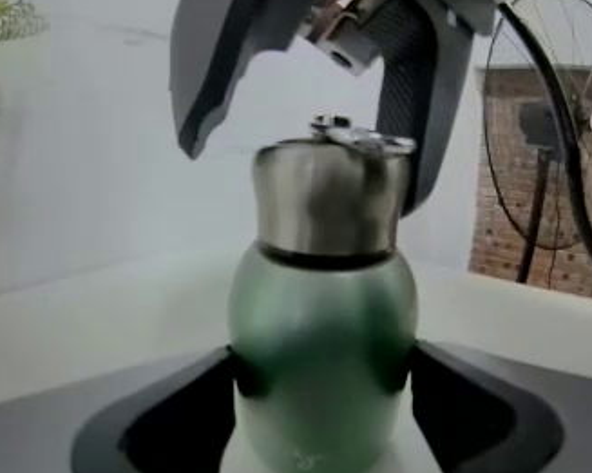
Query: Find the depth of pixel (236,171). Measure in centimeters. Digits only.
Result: 43
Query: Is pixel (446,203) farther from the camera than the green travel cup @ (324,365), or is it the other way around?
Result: pixel (446,203)
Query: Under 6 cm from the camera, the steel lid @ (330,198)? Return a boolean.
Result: False
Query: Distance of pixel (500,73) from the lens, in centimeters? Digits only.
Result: 103
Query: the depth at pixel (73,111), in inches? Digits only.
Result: 10
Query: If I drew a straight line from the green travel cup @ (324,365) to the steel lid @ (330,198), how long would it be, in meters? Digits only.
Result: 0.06
